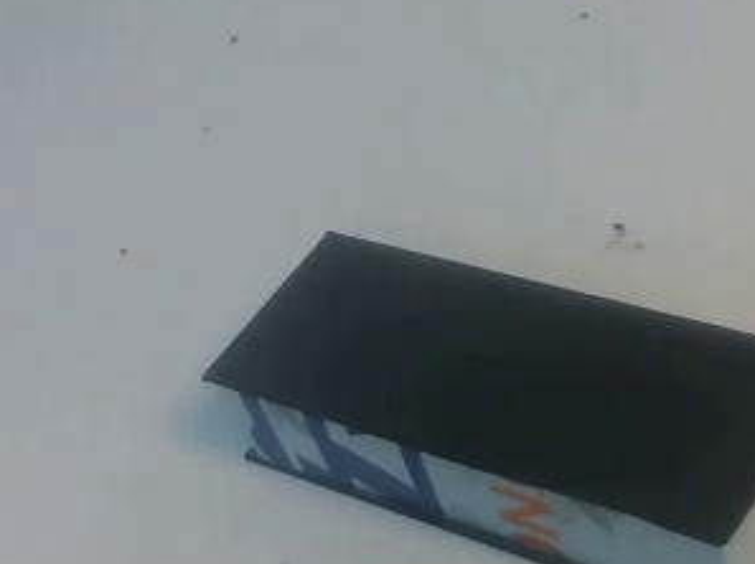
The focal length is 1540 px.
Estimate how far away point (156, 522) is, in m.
0.494
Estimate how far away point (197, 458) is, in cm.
50.8
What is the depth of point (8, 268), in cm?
59.6
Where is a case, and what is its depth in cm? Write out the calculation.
Location: (535, 410)
Endpoints: (483, 538), (569, 292)
Apparent size = √((569 - 483)² + (538 - 292)²) = 261 px
Real size ≈ 7.7 cm
Depth = focal length · real size / apparent size = 1540 · 7.7 / 261 = 45.4 cm
